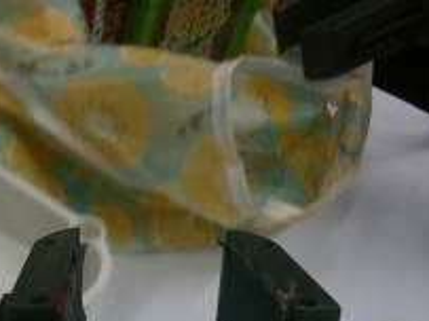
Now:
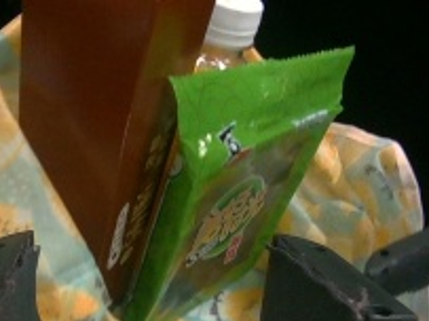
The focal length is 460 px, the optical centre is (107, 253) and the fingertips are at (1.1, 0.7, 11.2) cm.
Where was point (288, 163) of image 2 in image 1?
out of view
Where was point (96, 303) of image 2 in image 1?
[78, 31]
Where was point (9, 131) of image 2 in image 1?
out of view
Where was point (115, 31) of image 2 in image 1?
out of view
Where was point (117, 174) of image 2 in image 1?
out of view
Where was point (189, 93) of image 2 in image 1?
out of view
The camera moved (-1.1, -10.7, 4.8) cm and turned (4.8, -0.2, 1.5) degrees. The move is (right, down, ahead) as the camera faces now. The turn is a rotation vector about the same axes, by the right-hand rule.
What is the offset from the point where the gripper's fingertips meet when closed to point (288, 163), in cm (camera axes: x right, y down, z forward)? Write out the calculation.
Match in image 1: out of view, so can't triangulate
Depth ≈ 24.2 cm
Right of the camera = (x - centre x) · depth / focal length = (288 - 107) · 24.2 / 460 = 9.5 cm
Down from the camera = (y - centre y) · depth / focal length = (163 - 253) · 24.2 / 460 = -4.7 cm
Offset = (right, down, depth) - fingertips = (9.5, -4.7, 24.2) - (1.1, 0.7, 11.2) = (8.4, -5.4, 13.0) cm
Between the fingers? no
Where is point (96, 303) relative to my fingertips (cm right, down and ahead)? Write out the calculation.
Match in image 1: (78, 31)
Lens distortion: small
Without the rotation = (78, 31) rotated by (-4.8, 0.2, -1.5) degrees = (76, 78)
Shift in y = 78 - 303 = -225 px
Pixels from centre = 78 - 253 = -175 px
Depth = (focal length · move down - pixels from centre · move ahead) / shift = (460 · (-10.7) - (-175) · 4.8) / (-225) = (-4922 - (-840)) / (-225) = -4082 / (-225) = 18.1 cm
Right of the camera = (x - centre x) · depth / focal length = (96 - 107) · 18.1 / 460 = -0.4 cm
Down from the camera = (y - centre y) · depth / focal length = (303 - 253) · 18.1 / 460 = 2.0 cm
Offset = (right, down, depth) - fingertips = (-0.4, 2.0, 18.1) - (1.1, 0.7, 11.2) = (-1.5, 1.3, 6.9) cm
Between the fingers? no
